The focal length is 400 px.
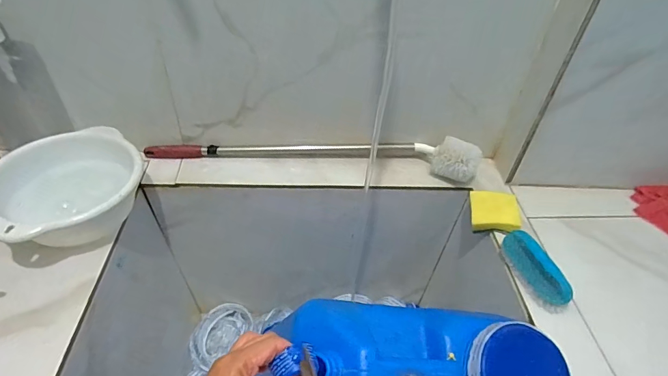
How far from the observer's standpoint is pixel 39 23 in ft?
1.929

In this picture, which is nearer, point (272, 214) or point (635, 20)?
point (635, 20)

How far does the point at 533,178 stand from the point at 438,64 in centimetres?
27.4

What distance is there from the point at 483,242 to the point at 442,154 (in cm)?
16.6

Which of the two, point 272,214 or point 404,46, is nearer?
point 404,46

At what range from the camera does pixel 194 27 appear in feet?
1.948

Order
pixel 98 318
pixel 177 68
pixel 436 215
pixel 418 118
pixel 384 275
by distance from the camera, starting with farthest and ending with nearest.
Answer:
1. pixel 384 275
2. pixel 436 215
3. pixel 418 118
4. pixel 177 68
5. pixel 98 318

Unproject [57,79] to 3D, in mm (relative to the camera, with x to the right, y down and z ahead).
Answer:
(-439, -172, 637)

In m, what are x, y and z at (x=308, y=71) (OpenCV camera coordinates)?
(-0.042, -0.192, 0.662)

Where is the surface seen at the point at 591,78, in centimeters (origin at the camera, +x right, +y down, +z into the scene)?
(38.7, -16.4, 60.3)

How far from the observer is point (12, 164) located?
585 millimetres

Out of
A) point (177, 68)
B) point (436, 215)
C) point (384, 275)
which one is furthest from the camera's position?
point (384, 275)

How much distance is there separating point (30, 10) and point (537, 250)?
808 millimetres

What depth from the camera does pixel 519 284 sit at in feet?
1.913

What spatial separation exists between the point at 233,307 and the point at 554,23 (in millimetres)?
828

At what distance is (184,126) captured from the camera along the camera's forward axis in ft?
2.320

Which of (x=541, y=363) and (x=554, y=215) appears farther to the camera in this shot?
(x=554, y=215)

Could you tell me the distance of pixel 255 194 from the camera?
730 mm

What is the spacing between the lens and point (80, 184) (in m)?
0.602

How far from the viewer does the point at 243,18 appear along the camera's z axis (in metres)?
0.599

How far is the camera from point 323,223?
0.774 metres

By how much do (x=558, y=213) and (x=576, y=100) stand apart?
7.62 inches

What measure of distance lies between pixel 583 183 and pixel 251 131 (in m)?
0.622
